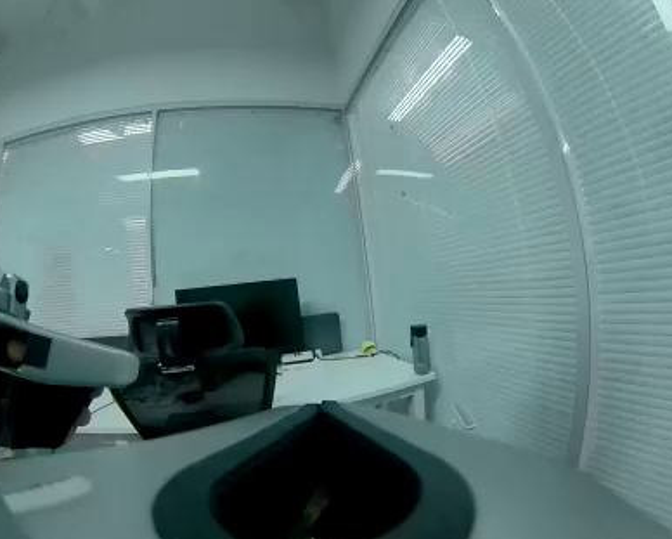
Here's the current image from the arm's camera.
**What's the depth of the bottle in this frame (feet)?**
3.3 ft

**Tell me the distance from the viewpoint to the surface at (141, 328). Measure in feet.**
1.9 ft

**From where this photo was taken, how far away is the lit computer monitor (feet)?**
not visible

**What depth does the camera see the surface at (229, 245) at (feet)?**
4.5 ft

